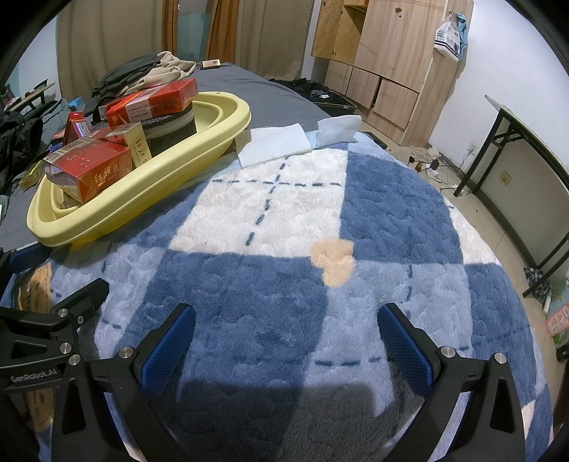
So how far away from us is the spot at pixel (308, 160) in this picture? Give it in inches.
roughly 7.3 in

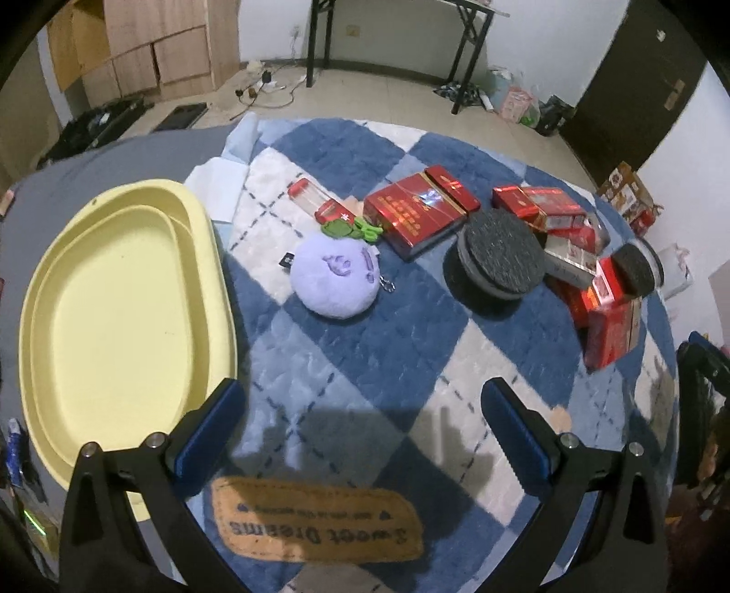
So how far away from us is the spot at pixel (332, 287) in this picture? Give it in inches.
roughly 6.8 in

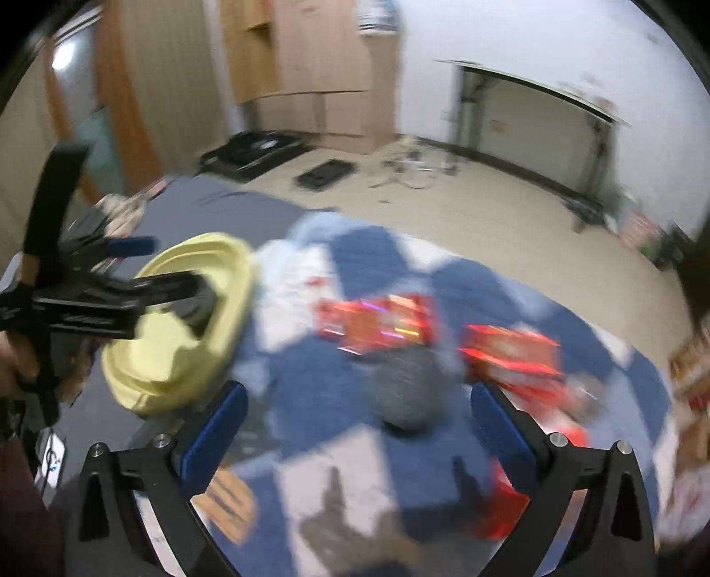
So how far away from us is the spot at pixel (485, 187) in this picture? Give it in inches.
roughly 52.7 in

